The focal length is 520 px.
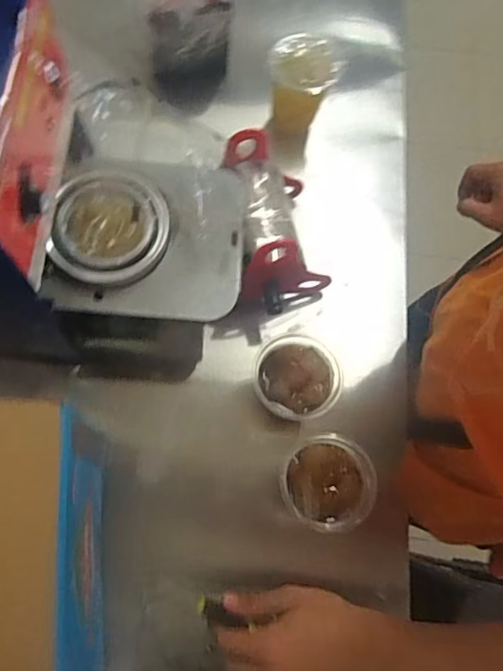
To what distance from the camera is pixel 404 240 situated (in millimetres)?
786

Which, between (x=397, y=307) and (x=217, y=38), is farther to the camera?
(x=397, y=307)

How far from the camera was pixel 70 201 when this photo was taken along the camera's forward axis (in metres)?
0.49

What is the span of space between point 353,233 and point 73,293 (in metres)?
0.46

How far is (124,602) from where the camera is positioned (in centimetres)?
50.6

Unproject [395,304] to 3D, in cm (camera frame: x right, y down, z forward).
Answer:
(20.2, -4.3, 79.7)

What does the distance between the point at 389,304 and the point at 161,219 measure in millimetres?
417

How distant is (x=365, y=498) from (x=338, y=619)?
11.4cm

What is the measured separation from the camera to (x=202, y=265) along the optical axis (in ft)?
1.70

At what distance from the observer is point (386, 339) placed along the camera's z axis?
806mm

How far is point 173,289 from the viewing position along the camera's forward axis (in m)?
0.51

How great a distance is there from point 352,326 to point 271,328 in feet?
0.65

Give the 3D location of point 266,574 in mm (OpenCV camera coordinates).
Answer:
(11, 306, 659)

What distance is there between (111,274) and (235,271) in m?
0.12

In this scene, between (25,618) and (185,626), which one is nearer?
(25,618)

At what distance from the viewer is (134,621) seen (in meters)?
0.50

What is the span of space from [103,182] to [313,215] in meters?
0.35

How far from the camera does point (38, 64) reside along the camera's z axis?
35.7 cm

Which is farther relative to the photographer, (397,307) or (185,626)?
(397,307)

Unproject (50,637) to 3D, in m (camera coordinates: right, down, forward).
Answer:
(-0.166, 0.245, 0.394)

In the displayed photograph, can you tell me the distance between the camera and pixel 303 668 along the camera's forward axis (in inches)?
16.00

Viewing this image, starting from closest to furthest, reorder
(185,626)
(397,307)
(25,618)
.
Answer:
(25,618)
(185,626)
(397,307)

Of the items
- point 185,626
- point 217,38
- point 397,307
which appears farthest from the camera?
point 397,307
